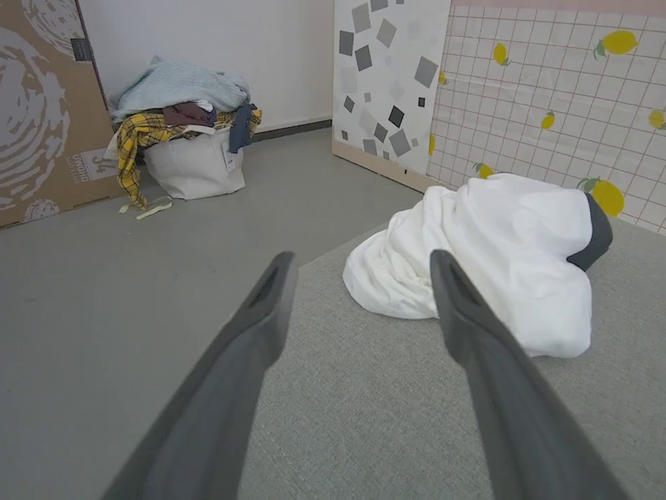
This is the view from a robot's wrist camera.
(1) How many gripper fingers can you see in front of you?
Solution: Two gripper fingers
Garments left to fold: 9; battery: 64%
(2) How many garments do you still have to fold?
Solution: 9 garments
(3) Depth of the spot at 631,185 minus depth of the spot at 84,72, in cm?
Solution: -26.3 cm
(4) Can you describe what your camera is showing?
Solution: My gripper is over a grey surface with a crumpled white cloth on it, and behind are a bag heaped with clothes, a brown cardboard panel and boards patterned with lemons and grey squares.
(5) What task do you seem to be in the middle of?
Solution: I seem to be picking up or handling laundry, with my gripper reaching toward a piece of fabric.
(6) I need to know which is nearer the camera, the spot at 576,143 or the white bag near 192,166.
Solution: the spot at 576,143
